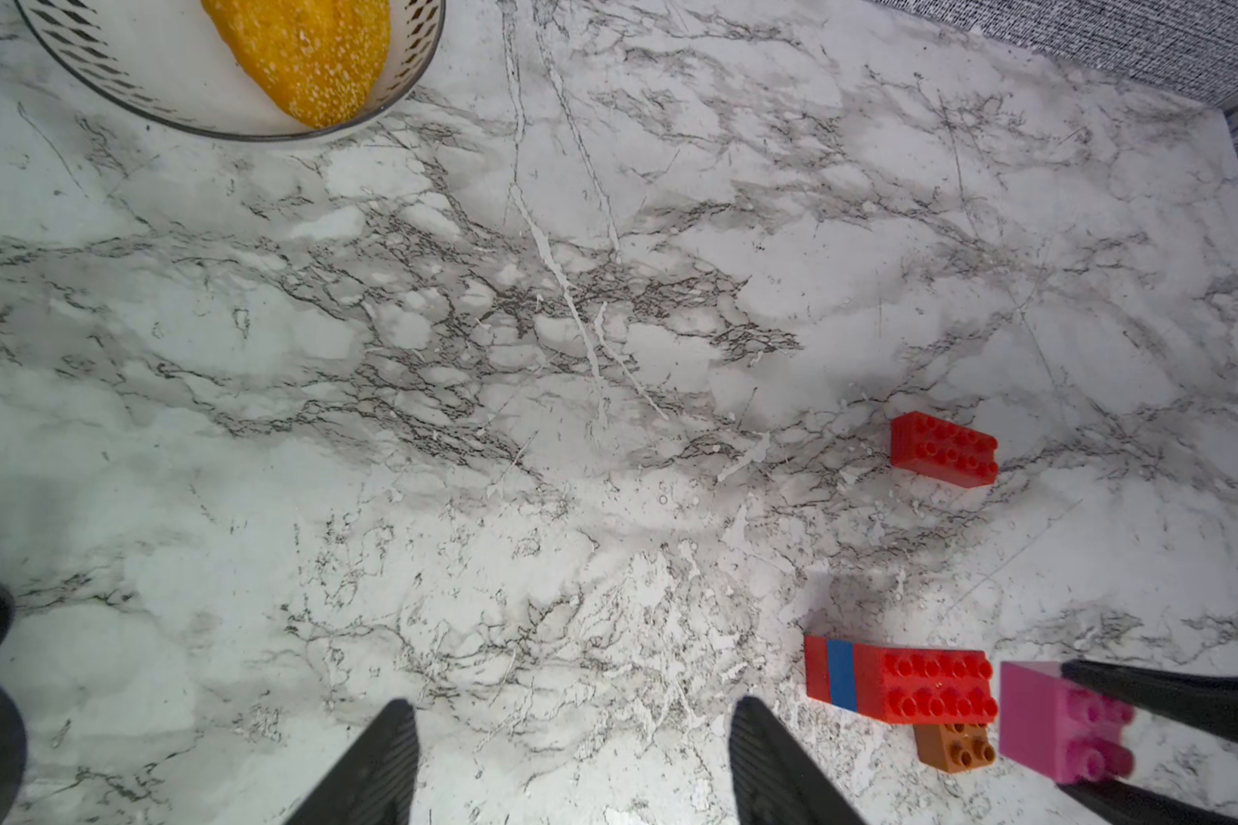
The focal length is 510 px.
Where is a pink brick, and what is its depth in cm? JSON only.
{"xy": [1056, 717], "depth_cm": 16.1}
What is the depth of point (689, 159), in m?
0.347
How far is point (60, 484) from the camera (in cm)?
22.6
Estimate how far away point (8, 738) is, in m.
0.202
